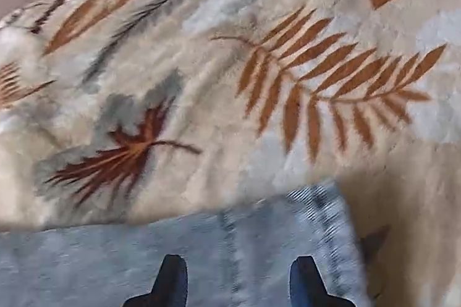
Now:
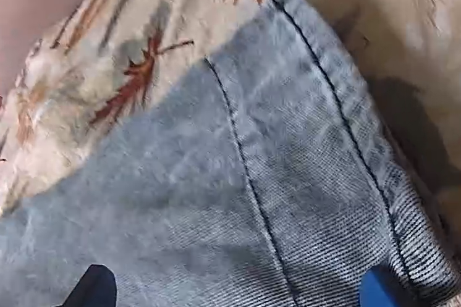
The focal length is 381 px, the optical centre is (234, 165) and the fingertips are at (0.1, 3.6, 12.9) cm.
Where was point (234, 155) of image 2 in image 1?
out of view
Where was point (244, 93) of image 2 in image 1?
[255, 278]
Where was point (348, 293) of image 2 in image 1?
out of view
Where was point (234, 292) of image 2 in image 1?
out of view
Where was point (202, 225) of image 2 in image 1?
out of view
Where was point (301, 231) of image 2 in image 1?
out of view
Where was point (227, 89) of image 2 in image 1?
[237, 261]
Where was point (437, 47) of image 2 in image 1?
out of view
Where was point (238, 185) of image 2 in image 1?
out of view
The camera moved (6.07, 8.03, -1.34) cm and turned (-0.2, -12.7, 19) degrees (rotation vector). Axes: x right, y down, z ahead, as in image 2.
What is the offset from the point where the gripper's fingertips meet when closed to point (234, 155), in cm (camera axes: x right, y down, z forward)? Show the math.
In image 1: out of view, so can't triangulate
Depth: about 17.1 cm
Right of the camera = (x - centre x) * depth / focal length = (234 - 234) * 17.1 / 381 = 0.0 cm
Down from the camera = (y - centre y) * depth / focal length = (155 - 165) * 17.1 / 381 = -0.4 cm
From the fingertips = (right, down, depth) - fingertips = (0.0, -0.4, 17.1) - (0.1, 3.6, 12.9) = (-0.1, -4.0, 4.2) cm
Is that point where the fingertips would close? no
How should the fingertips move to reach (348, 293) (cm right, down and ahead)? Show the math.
In image 1: out of view, so can't triangulate
Depth: about 11.5 cm
Right of the camera: about 3.7 cm
Down from the camera: about 4.2 cm
From the fingertips = (right, down, depth) - fingertips = (3.7, 4.2, 11.5) - (0.1, 3.6, 12.9) = (3.6, 0.6, -1.4) cm
Is that point where the fingertips would close? maybe
